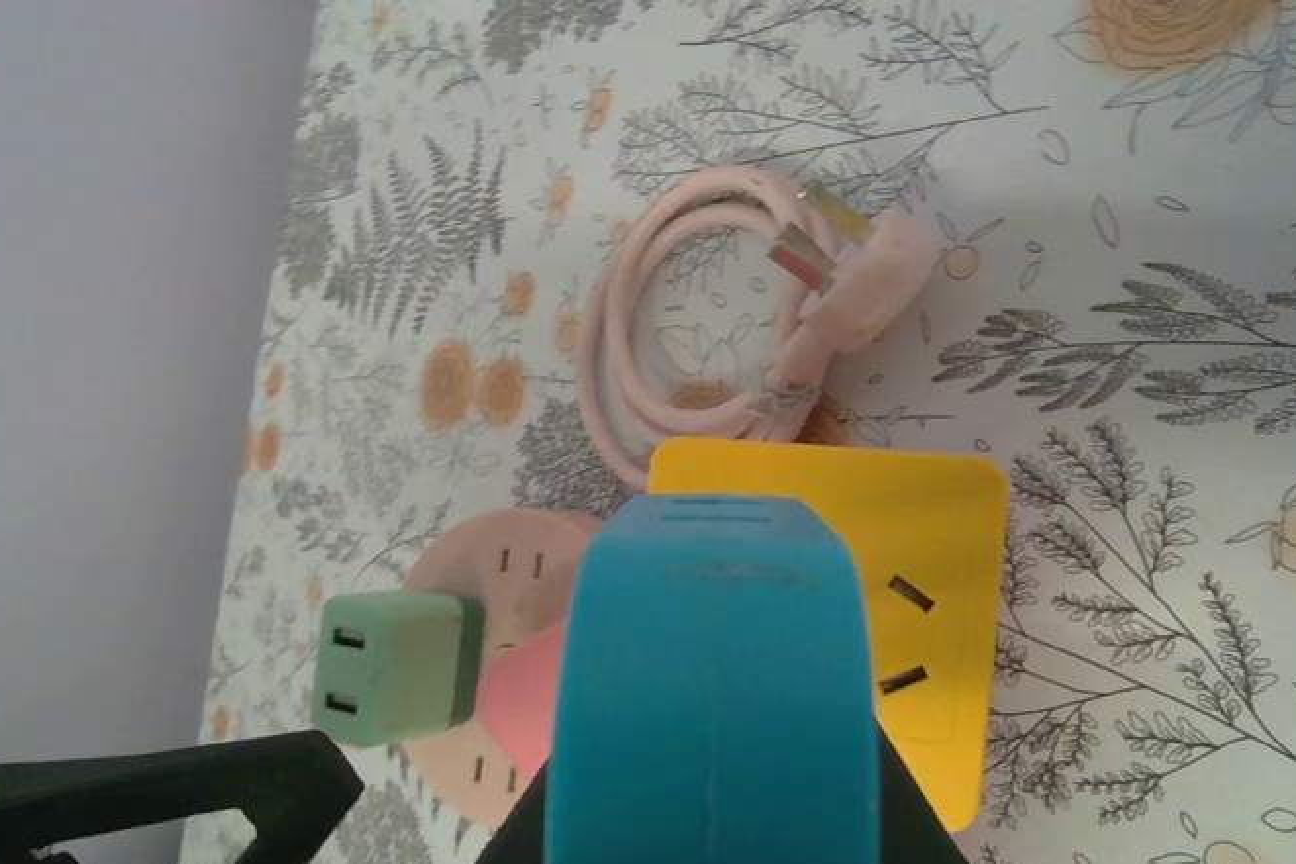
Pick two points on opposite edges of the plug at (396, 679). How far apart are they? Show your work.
True span ≈ 4.2 cm
Edges: (392, 742), (402, 589)
Apparent span = √((402 − 392)² + (742 − 589)²) = 153 px
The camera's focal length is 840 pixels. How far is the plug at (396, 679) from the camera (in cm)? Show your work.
Distance = focal length × true span ÷ apparent span = 840 × 4.2 ÷ 153 = 23.1 cm
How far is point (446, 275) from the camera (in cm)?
38.0
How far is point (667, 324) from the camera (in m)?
0.288
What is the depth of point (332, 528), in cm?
42.6
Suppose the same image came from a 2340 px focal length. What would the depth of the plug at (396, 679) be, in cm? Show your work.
Distance = focal length × true span ÷ apparent span = 2340 × 4.2 ÷ 153 = 64.2 cm
